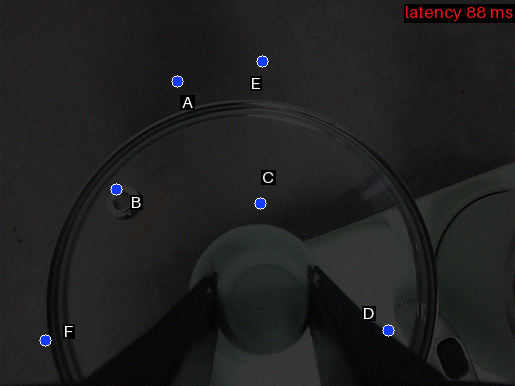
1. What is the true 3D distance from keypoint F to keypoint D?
28.6 cm
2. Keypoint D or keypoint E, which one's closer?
keypoint D
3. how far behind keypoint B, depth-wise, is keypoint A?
21.8 cm
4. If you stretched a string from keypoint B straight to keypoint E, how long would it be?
27.2 cm
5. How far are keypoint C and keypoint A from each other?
15.1 cm
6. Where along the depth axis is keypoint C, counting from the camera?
31.7 cm
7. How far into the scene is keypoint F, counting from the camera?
31.8 cm
